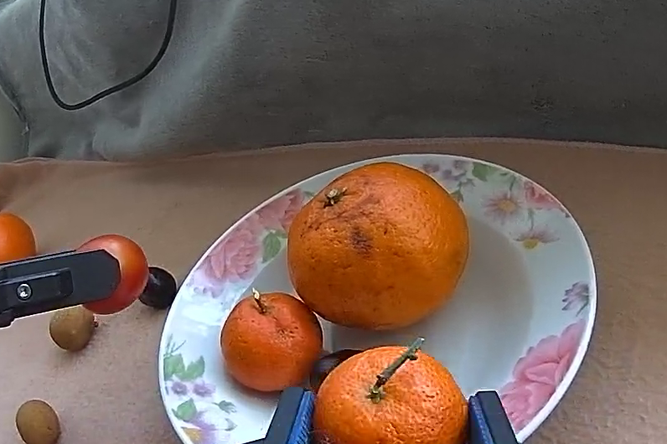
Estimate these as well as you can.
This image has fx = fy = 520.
Prompt: With an aperture of 1.8 centimeters, is the gripper too narrow for the smaller mandarin at (271, 341)?
A. No B. Yes
Response: B

Prompt: Find the small stemmed mandarin at (390, 420) in the image. Is the smaller mandarin at (271, 341) to the right or left of it?
A. right B. left
Response: B

Prompt: In this wrist-camera image, is the small stemmed mandarin at (390, 420) farther from the camera than the smaller mandarin at (271, 341) or closer to it?
A. closer B. farther
Response: A

